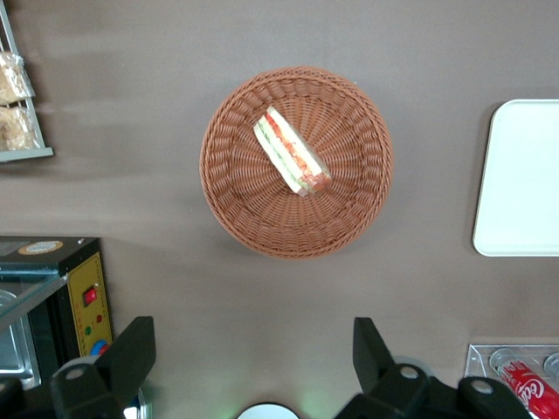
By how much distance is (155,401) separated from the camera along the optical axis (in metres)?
0.703

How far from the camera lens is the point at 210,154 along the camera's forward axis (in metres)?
0.518

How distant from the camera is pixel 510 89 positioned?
1.752ft

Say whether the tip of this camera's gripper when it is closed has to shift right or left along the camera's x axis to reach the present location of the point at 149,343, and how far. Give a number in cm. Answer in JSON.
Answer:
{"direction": "left", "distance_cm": 4.5}

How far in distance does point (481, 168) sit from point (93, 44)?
2.163 feet

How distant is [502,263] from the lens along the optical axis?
24.11 inches

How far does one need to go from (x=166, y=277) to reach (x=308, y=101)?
0.402m

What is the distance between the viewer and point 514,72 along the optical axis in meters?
0.528

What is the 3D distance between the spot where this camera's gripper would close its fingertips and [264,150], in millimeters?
407

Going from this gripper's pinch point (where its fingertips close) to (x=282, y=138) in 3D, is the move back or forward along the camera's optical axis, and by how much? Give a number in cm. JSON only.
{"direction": "forward", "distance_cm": 31.7}

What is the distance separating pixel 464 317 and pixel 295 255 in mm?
361

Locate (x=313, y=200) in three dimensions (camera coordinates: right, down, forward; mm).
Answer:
(52, -23, 572)

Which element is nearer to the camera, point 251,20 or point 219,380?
point 251,20

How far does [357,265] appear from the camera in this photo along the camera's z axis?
618 mm

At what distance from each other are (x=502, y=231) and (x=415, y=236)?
153mm

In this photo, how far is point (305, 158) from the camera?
45.3 cm

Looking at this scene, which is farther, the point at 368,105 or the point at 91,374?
the point at 368,105

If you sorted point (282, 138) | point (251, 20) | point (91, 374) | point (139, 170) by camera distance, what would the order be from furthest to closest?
point (139, 170)
point (251, 20)
point (282, 138)
point (91, 374)

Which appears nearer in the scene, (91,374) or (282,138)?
(91,374)

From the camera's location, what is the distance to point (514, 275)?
0.619 metres

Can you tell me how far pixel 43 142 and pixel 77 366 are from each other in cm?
57.1

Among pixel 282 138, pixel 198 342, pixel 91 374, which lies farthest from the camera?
pixel 198 342

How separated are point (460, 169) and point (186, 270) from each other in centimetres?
51.3

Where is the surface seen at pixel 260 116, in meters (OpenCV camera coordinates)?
(-0.034, -0.154, 0.536)

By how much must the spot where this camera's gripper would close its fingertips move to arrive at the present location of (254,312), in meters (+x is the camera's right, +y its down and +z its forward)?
(-0.040, 0.134, 0.482)

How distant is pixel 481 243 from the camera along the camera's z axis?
0.600 m

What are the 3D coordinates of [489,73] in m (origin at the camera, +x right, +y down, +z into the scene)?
(0.326, -0.221, 0.529)
